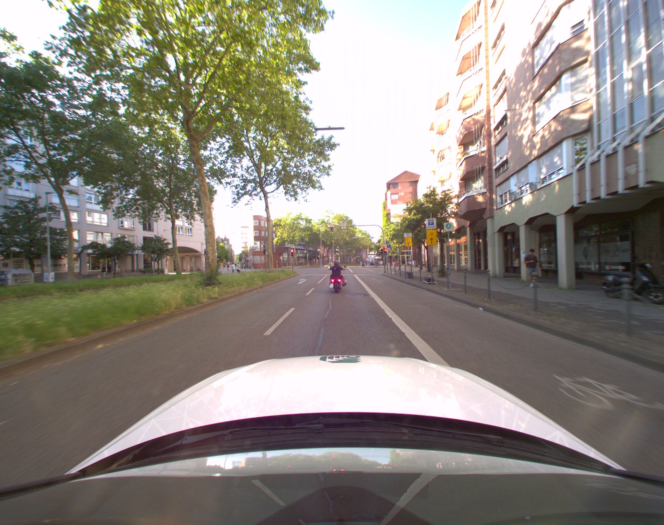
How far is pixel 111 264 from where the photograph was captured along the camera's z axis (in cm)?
3697

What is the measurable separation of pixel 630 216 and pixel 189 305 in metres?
17.1

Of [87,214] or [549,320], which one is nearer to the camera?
[549,320]

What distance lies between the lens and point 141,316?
6.25m

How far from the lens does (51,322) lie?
15.5 feet

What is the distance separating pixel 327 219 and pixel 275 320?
65.0 metres

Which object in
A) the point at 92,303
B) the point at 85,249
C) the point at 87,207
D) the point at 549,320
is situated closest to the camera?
the point at 549,320

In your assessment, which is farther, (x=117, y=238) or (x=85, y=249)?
(x=117, y=238)

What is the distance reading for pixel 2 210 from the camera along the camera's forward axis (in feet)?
87.3

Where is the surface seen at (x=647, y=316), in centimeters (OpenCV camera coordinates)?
(693, 123, 554)

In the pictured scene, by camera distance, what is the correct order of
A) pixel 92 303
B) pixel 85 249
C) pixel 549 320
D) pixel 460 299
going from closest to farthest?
pixel 549 320, pixel 92 303, pixel 460 299, pixel 85 249

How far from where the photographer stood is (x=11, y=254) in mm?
28773

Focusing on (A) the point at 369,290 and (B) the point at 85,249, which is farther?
(B) the point at 85,249

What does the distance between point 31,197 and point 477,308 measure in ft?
149

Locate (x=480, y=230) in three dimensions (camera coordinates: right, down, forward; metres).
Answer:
(15.24, -3.25, 26.37)

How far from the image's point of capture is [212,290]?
33.1 feet

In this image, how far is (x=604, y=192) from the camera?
8264mm

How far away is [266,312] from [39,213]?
34051mm

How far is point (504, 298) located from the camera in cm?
863

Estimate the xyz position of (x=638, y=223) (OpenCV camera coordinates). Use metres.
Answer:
(11.87, -1.46, 9.78)

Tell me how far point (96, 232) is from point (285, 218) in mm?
41843

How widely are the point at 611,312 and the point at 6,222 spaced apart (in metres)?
47.5

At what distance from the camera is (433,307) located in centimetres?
792
